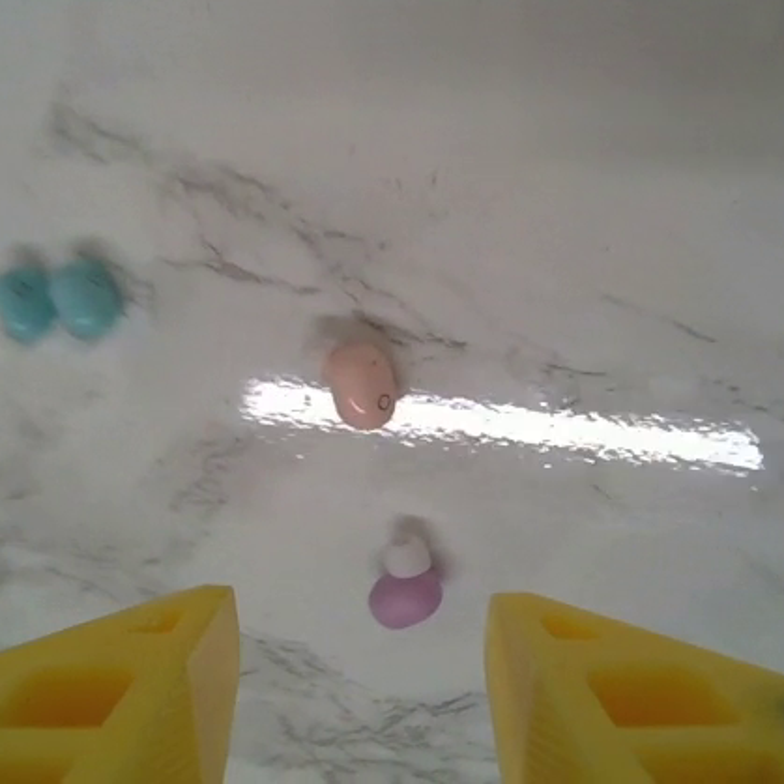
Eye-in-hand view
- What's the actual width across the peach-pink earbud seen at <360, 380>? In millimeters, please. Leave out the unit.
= 16
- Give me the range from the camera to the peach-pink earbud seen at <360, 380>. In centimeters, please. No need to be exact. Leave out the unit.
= 18
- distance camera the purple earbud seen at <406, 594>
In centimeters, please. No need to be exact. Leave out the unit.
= 19
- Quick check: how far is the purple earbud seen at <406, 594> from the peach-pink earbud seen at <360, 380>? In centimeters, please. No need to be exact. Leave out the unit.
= 6
